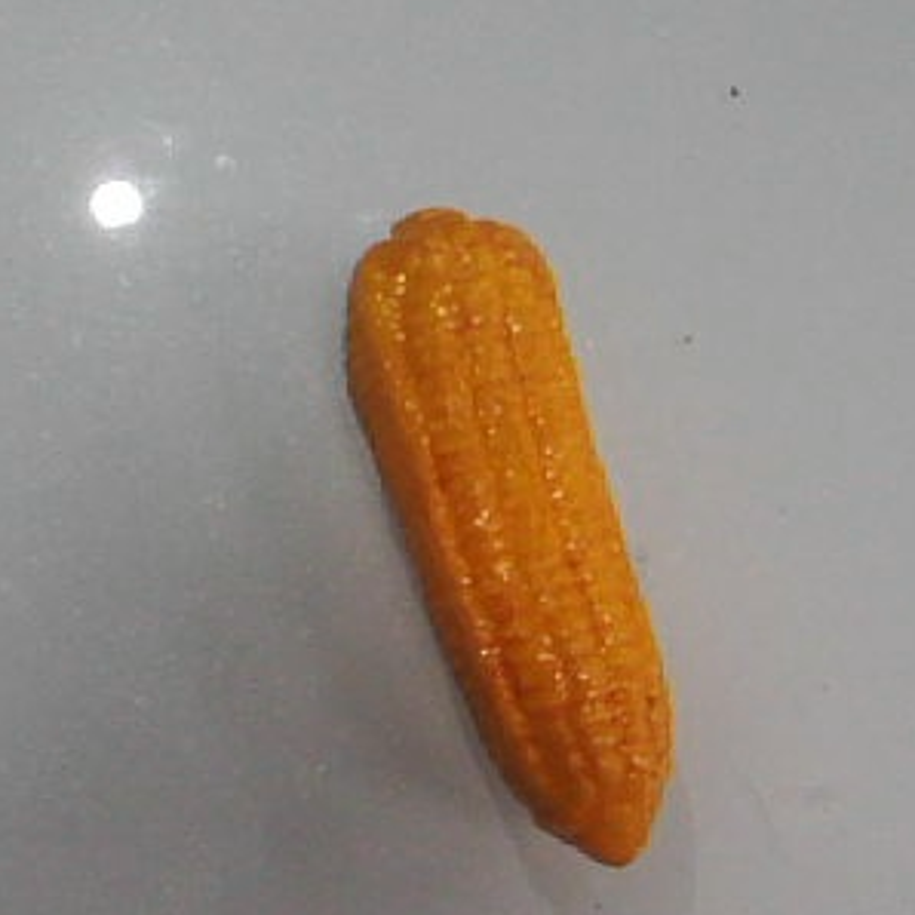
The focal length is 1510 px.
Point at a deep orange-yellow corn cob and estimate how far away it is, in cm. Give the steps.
Location: (511, 526)
Edge pixels: (418, 214), (601, 861)
Span in pixels = √((601 - 418)² + (861 - 214)²) = 672 px
Physical span ≈ 13.5 cm
Depth = focal length · physical span / span in pixels = 1510 · 13.5 / 672 = 30.3 cm
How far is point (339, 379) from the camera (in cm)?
34.3
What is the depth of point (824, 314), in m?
0.342
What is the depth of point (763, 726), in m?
0.318
